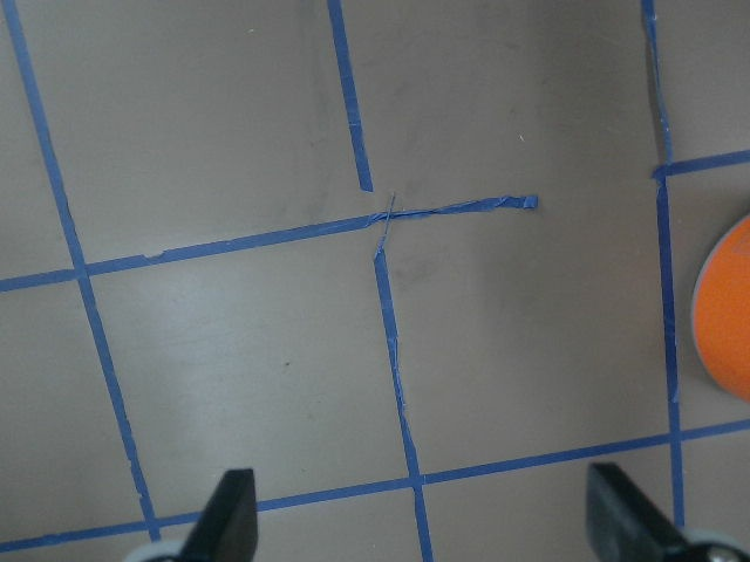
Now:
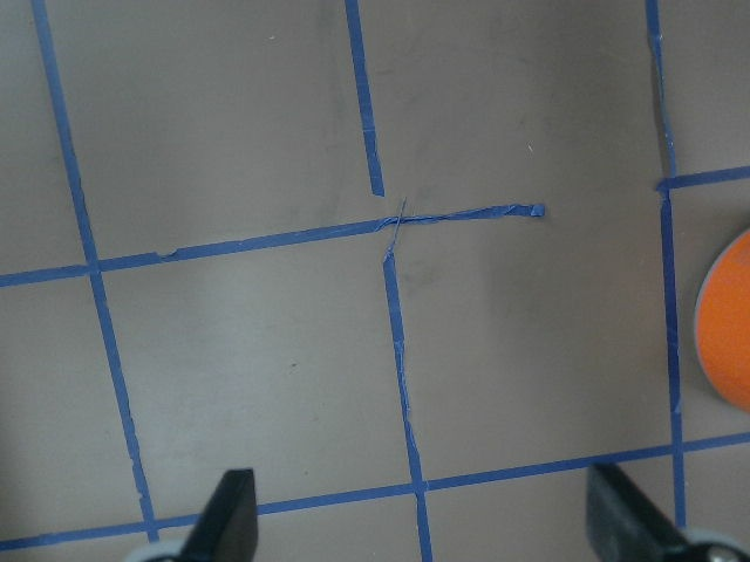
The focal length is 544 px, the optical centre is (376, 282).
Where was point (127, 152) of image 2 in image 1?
[109, 154]
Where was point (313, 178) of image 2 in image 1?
[299, 175]
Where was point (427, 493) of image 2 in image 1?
[424, 487]
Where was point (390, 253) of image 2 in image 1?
[381, 249]
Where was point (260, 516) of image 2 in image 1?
[260, 513]
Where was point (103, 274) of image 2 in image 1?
[91, 278]
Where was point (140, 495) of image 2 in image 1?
[139, 495]
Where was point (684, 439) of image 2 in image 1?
[682, 428]
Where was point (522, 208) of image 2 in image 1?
[514, 200]
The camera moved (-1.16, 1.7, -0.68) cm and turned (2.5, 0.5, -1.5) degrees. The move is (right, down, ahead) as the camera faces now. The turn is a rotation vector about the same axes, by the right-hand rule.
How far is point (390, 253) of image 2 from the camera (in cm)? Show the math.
In image 1: (381, 249)
Lens distortion: small
Without the rotation = (381, 249) rotated by (-2.5, -0.5, 1.5) degrees = (377, 273)
Shift in y = 273 - 253 = 20 px
Pixels from centre = 273 - 282 = -9 px
Depth = (focal length * move down - pixels from centre * move ahead) / shift = (544 * 1.7 - (-9) * (-0.68)) / 20 = (924.8 - 6.12) / 20 = 918.68 / 20 = 45.9 cm
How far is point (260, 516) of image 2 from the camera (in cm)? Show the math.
In image 1: (260, 513)
Lens distortion: small
Without the rotation = (260, 513) rotated by (-2.5, -0.5, 1.5) degrees = (246, 539)
Shift in y = 539 - 516 = 23 px
Pixels from centre = 539 - 282 = 257 px
Depth = (focal length * move down - pixels from centre * move ahead) / shift = (544 * 1.7 - 257 * (-0.68)) / 23 = (924.8 - (-174.76)) / 23 = 1099.56 / 23 = 47.8 cm
